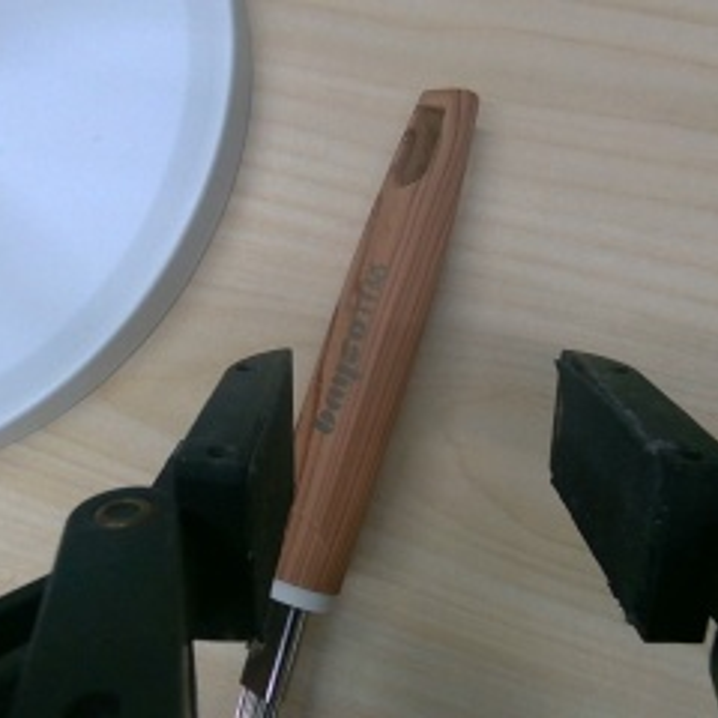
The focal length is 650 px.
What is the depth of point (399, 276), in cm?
14.0
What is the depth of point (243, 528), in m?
0.07
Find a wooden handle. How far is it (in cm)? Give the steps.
Pixel: (381, 330)
Endpoints: (293, 585), (450, 92)
Span in the image = √((450 - 293)² + (585 - 92)²) = 517 px
True span ≈ 11.5 cm
Distance = focal length × true span / span in the image = 650 × 11.5 / 517 = 14.5 cm
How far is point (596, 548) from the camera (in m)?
0.09
